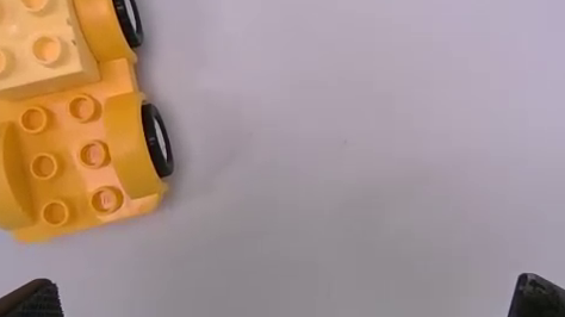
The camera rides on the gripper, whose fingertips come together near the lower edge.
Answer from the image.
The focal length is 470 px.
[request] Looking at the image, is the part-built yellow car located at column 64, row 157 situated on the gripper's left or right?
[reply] left
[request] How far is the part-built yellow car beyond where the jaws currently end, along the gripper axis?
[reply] about 65 mm
